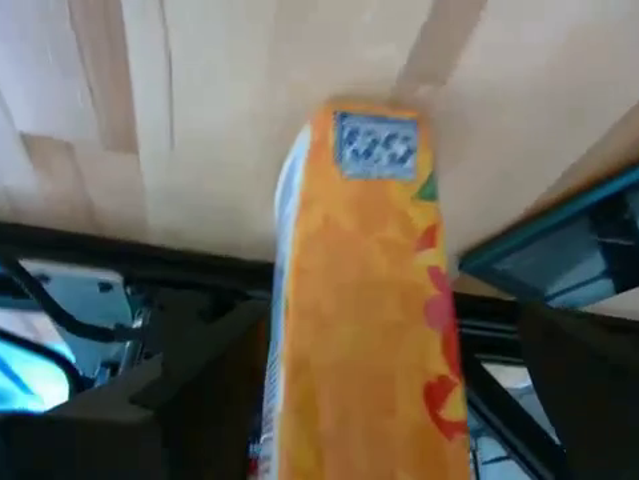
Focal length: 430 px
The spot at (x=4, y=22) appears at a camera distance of 145mm.
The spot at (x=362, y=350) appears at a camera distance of 116mm.
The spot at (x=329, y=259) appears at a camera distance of 128mm.
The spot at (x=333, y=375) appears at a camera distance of 112mm.
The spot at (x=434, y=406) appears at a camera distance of 110mm.
